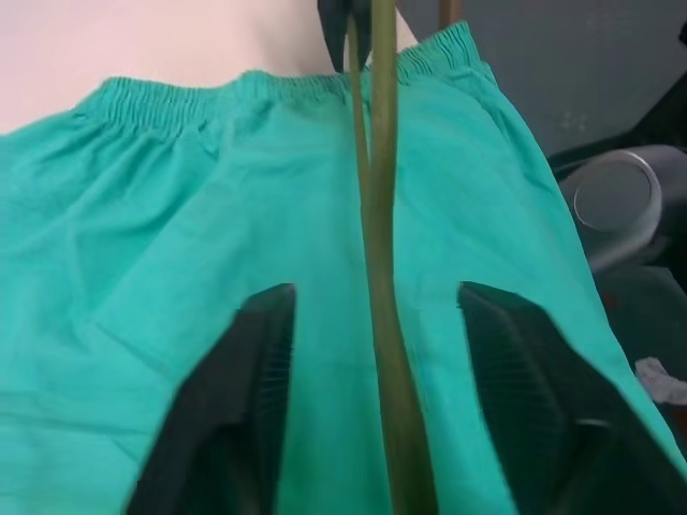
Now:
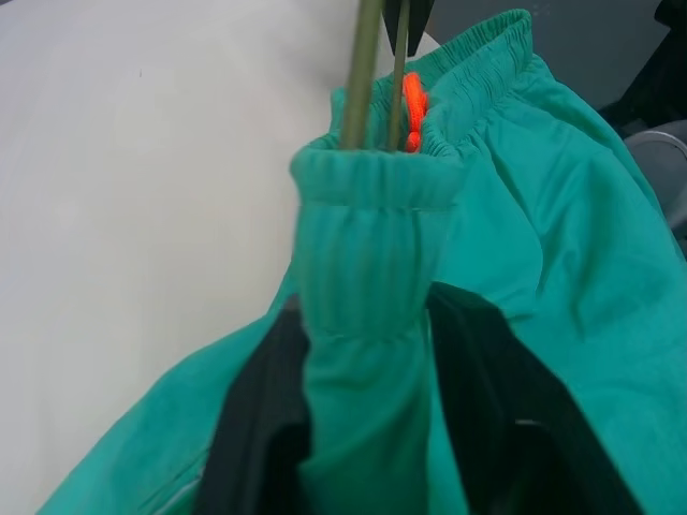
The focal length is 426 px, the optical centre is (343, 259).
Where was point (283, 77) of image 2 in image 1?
[255, 36]
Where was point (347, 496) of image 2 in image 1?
out of view
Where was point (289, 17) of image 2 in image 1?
out of view
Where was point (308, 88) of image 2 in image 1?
[274, 50]
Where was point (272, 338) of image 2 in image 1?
on the gripper
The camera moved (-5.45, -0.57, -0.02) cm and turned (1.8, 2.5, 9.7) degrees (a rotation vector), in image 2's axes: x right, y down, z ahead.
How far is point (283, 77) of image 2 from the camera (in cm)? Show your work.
Match in image 1: (255, 36)
Lens distortion: small
With the camera's turn undone = (255, 36) rotated by (-1.8, -2.5, -9.7) degrees = (202, 70)
Shift in x = 202 − 283 = -81 px
Pixels from centre = 202 − 343 = -141 px
Depth = (focal length × move right − pixels from centre × move ahead) ÷ shift = (426 × (-5.45) − (-141) × (-0.02)) ÷ (-81) = (-2321.7 − 2.82) ÷ (-81) = -2324.52 ÷ (-81) = 28.7 cm
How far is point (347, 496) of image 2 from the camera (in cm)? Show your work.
Match in image 1: out of view, so can't triangulate
Depth by eye ≈ 6.3 cm
